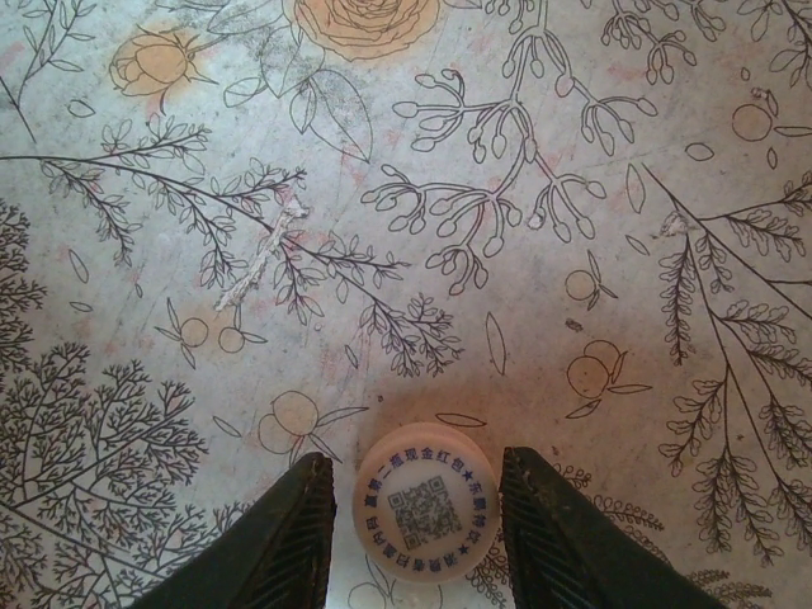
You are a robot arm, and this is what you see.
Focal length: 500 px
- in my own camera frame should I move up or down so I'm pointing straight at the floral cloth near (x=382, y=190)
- Up
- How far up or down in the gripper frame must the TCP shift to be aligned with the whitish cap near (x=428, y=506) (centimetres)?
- Down 0.6 centimetres
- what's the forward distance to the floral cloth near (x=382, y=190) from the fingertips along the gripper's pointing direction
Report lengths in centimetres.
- ~4.4 centimetres
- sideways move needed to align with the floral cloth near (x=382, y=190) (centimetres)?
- Left 0.8 centimetres
